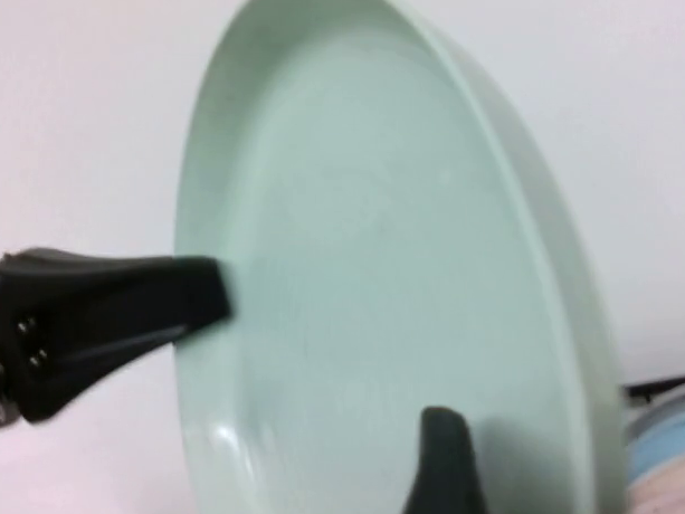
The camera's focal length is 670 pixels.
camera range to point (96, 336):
8.5 inches
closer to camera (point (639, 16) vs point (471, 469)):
point (471, 469)
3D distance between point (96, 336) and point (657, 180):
16.1 inches
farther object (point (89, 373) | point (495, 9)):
point (495, 9)
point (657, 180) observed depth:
18.9 inches
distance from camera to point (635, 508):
14.3 inches
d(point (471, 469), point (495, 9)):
16.5 inches
